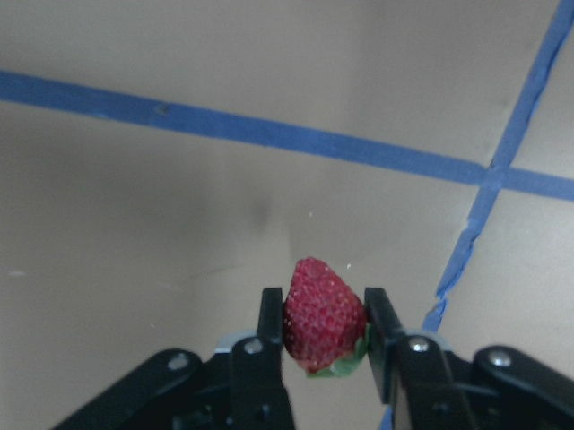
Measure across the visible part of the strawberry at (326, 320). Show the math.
True size ≈ 4.1 cm
Edges: (326, 264), (326, 376)
Apparent size = 376 - 264 = 112 px
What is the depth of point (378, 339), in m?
0.13
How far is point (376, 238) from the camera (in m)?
0.19
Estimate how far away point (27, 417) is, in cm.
19.9
